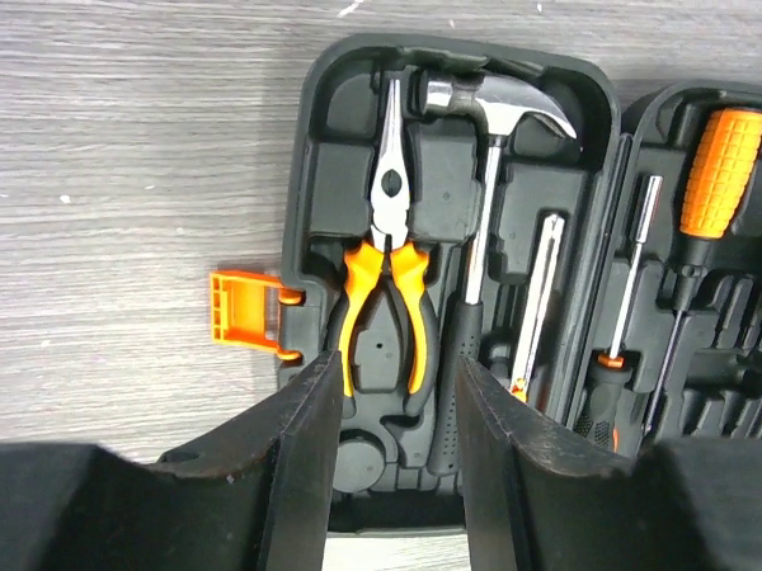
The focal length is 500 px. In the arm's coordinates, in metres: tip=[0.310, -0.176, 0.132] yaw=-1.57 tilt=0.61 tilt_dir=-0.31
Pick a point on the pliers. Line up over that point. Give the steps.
Pliers: pixel (391, 184)
Going straight down, the gripper lands at: (359, 286)
Offset right in the image ≈ 0.015 m
Offset up in the image ≈ 0.046 m
Image right, in the arm's axes = (cos(yaw), sin(yaw)) = (cos(-1.57), sin(-1.57)) = (0.001, -1.000)
Image up, in the arm's axes = (-sin(yaw), cos(yaw)) = (1.000, 0.001)
Move = offset right * image right + offset up * image up = 0.015 * (0.001, -1.000) + 0.046 * (1.000, 0.001) = (0.046, -0.015) m
Goal = tip + move = (0.310, -0.176) + (0.046, -0.015) = (0.356, -0.191) m
Distance to move = sqrt(0.046^2 + (-0.015)^2) = 0.048 m
Already lined up (within 0.02 m)? 0.048 >= 0.02, so no
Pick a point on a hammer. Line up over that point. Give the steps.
Hammer: pixel (498, 102)
Going straight down, the gripper lands at: (359, 286)
Offset right in the image ≈ 0.062 m
Offset up in the image ≈ 0.082 m
Image right, in the arm's axes = (cos(yaw), sin(yaw)) = (cos(-1.57), sin(-1.57)) = (0.001, -1.000)
Image up, in the arm's axes = (-sin(yaw), cos(yaw)) = (1.000, 0.001)
Move = offset right * image right + offset up * image up = 0.062 * (0.001, -1.000) + 0.082 * (1.000, 0.001) = (0.082, -0.062) m
Goal = tip + move = (0.310, -0.176) + (0.082, -0.062) = (0.392, -0.238) m
Distance to move = sqrt(0.082^2 + (-0.062)^2) = 0.103 m
Already lined up (within 0.02 m)? 0.103 >= 0.02, so no
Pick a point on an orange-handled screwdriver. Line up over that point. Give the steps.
Orange-handled screwdriver: pixel (732, 136)
Going straight down, the gripper lands at: (359, 286)
Offset right in the image ≈ 0.181 m
Offset up in the image ≈ 0.070 m
Image right, in the arm's axes = (cos(yaw), sin(yaw)) = (cos(-1.57), sin(-1.57)) = (0.001, -1.000)
Image up, in the arm's axes = (-sin(yaw), cos(yaw)) = (1.000, 0.001)
Move = offset right * image right + offset up * image up = 0.181 * (0.001, -1.000) + 0.070 * (1.000, 0.001) = (0.070, -0.181) m
Goal = tip + move = (0.310, -0.176) + (0.070, -0.181) = (0.380, -0.357) m
Distance to move = sqrt(0.070^2 + (-0.181)^2) = 0.194 m
Already lined up (within 0.02 m)? 0.194 >= 0.02, so no
